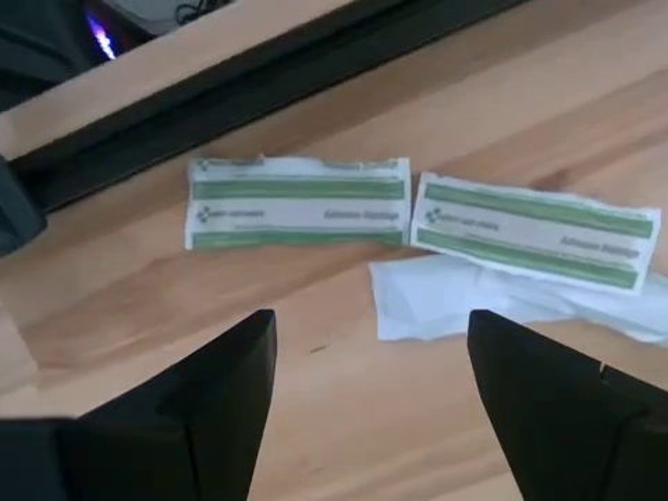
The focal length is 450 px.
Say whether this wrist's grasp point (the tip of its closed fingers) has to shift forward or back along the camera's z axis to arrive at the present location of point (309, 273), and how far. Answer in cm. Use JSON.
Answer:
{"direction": "forward", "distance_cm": 6.8}

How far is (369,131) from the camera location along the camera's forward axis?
0.165m

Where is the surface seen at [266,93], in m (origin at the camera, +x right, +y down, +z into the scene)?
(-0.023, -0.053, 0.153)

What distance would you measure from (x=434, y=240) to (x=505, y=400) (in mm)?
87

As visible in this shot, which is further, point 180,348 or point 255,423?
point 180,348

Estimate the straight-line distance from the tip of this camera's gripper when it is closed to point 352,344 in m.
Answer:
0.076

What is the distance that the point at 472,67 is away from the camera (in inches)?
6.23

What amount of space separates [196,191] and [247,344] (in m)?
0.098

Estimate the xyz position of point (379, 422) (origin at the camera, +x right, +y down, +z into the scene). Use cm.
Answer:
(1.9, 7.3, 19.1)

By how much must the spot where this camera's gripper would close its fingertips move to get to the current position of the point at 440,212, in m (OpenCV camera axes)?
(0.029, -0.034, 0.057)

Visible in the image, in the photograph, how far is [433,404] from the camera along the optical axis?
0.621 feet

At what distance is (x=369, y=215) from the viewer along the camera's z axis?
0.169m

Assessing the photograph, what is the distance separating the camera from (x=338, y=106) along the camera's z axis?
0.163 meters

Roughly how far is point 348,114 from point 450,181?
0.044 meters

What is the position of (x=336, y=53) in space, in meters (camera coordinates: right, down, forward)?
(0.001, -0.065, 0.149)

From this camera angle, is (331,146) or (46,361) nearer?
(331,146)

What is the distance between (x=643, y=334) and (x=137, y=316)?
0.203 meters

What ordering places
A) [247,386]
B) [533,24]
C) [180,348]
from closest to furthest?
[247,386] < [533,24] < [180,348]

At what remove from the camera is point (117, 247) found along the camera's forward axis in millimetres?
176

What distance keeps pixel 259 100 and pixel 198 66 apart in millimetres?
26

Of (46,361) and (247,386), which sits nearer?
(247,386)

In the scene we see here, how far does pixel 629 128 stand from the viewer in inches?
6.37

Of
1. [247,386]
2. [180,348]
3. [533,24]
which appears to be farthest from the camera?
[180,348]

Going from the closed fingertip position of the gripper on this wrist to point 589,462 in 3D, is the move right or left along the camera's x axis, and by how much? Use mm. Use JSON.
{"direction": "right", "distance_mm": 27}

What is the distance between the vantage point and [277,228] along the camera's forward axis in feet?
0.568

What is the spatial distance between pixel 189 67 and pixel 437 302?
126 mm

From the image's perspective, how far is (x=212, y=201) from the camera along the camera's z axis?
168mm
